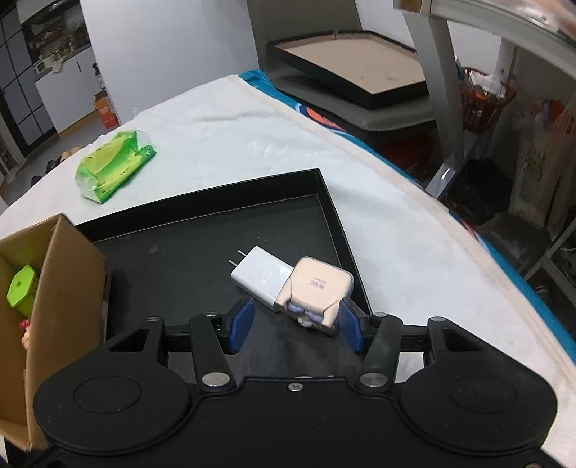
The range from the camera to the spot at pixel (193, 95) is 20 inches.
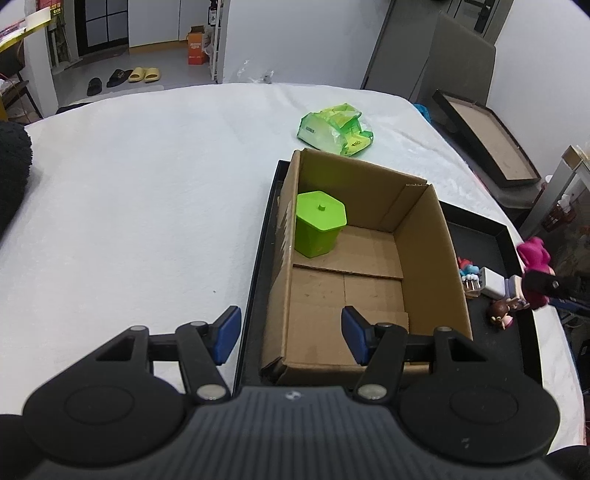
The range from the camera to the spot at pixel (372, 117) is 21 inches.
